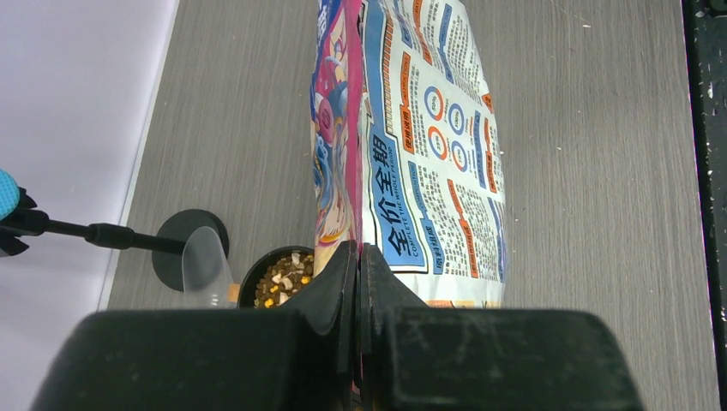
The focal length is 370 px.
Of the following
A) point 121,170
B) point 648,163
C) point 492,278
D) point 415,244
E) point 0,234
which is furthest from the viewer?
point 121,170

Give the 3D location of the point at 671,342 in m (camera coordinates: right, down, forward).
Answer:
(0.295, 0.131, 0.350)

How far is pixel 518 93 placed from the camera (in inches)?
17.40

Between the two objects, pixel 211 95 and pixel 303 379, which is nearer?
pixel 303 379

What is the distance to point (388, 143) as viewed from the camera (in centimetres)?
20.6

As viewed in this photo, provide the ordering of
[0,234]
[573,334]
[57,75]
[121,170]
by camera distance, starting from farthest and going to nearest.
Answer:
[121,170] > [57,75] > [0,234] > [573,334]

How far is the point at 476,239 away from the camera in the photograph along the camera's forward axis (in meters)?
0.25

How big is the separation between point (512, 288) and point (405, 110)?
0.849 feet

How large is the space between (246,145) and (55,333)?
34.7cm

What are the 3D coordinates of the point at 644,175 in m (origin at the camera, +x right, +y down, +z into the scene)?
(0.298, -0.032, 0.389)

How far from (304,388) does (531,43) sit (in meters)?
0.51

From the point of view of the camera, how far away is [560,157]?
414 mm

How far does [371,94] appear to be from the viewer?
0.20m

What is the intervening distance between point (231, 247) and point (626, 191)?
1.539ft

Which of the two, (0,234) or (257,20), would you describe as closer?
(0,234)

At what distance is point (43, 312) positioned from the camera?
18.21 inches

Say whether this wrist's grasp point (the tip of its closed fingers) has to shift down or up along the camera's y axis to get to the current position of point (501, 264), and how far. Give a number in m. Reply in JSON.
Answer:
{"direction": "down", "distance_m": 0.026}

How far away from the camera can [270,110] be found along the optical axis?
52.2 cm

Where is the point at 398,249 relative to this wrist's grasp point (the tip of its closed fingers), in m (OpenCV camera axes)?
(0.020, 0.003, 0.029)

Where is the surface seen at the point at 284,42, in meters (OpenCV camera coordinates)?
(-0.117, -0.241, 0.544)

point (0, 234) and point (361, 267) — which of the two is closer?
point (361, 267)

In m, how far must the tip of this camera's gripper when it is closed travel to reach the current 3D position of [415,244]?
0.05

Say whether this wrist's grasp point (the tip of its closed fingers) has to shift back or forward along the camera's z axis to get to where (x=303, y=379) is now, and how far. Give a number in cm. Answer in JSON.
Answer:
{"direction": "back", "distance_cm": 10.7}

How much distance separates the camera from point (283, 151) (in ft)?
1.65

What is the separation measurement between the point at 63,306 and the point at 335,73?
0.52 m

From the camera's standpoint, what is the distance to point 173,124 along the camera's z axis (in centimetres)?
55.9

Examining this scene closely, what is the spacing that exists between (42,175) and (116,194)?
101mm
